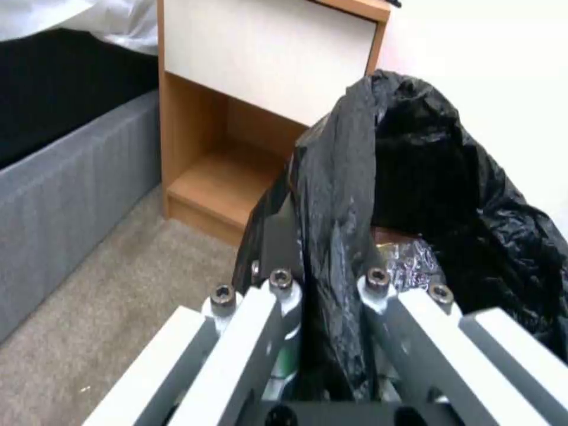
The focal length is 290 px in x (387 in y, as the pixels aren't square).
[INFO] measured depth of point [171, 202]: 69 cm
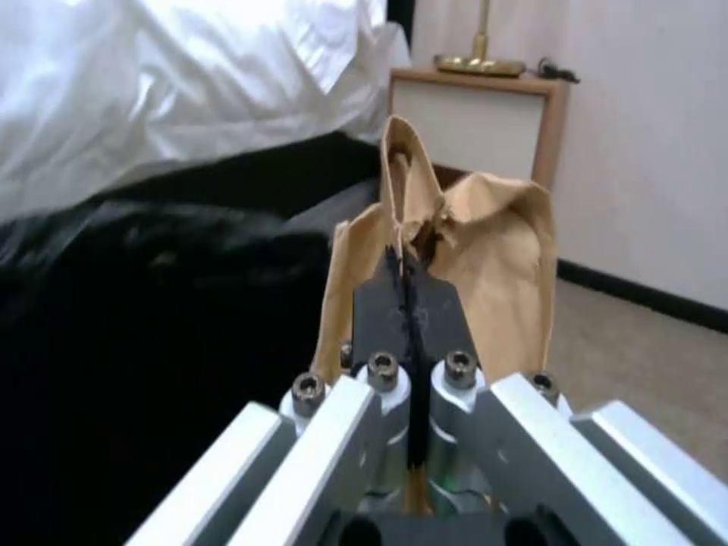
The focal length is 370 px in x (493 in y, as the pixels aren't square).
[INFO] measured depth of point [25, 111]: 39 cm
